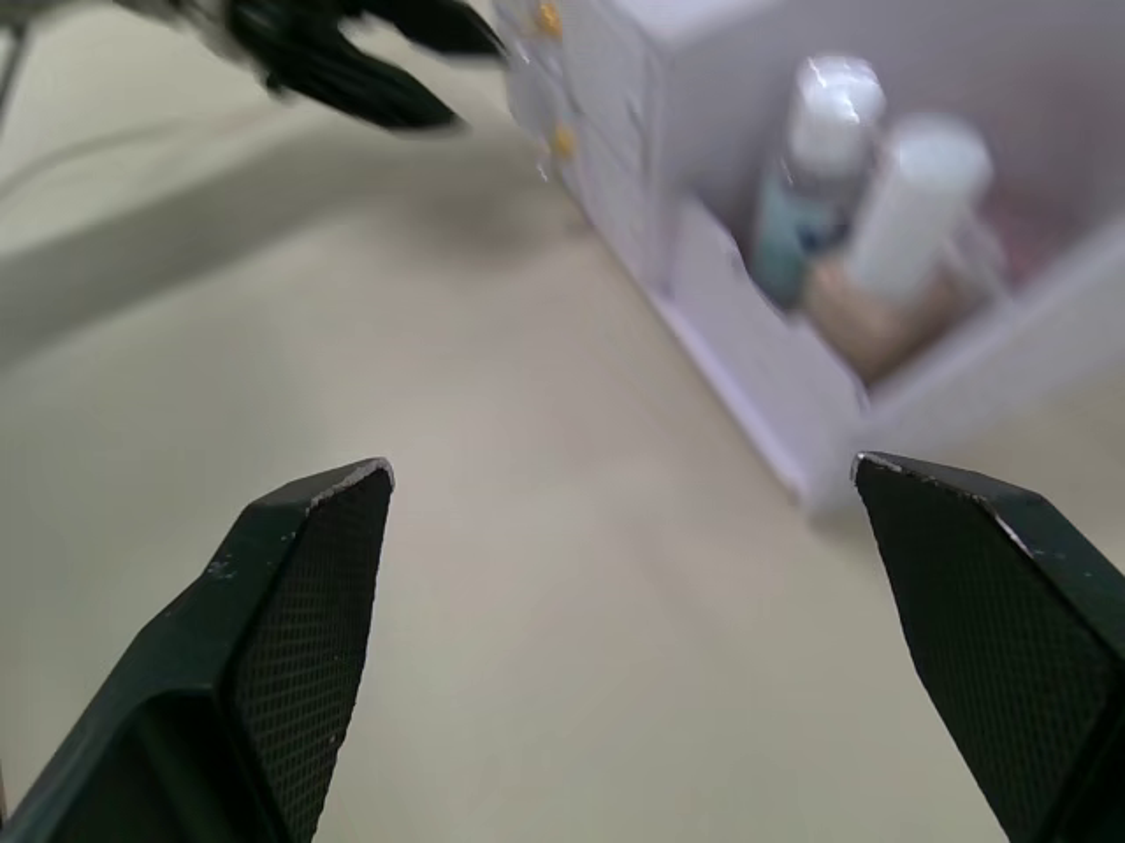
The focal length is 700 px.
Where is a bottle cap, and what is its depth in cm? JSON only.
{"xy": [837, 109], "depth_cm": 19.3}
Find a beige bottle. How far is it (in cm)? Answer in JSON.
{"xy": [881, 299], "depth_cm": 20.1}
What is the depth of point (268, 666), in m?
0.061
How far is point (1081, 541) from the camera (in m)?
0.068
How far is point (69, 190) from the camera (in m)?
0.375
